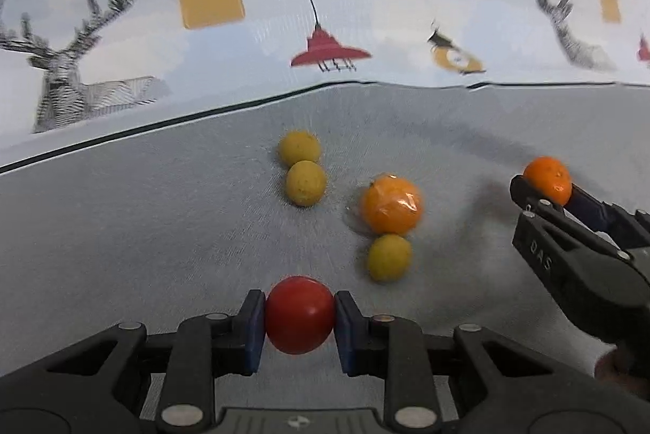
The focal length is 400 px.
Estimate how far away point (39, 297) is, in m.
0.203
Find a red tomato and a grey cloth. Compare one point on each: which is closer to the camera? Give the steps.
Red tomato: at (300, 305), depth ≈ 12.9 cm
Grey cloth: at (157, 229), depth ≈ 23.9 cm
Compare the depths: 12.9 < 23.9
Answer: red tomato
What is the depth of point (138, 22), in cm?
32.9
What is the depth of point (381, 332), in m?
0.101
